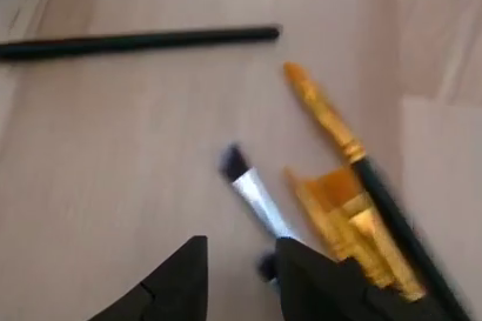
### In its own camera frame, must the tool tip rise or drop to point straight at the single brush at column 64, row 46?
1. up 2. down
1

### please estimate depth for the single brush at column 64, row 46
1. 14.2cm 2. 6.9cm 3. 3.3cm
1

### Quick one: lateral offset from the jaws to the single brush at column 64, row 46?
1. 6.5cm to the left 2. 6.5cm to the right
1

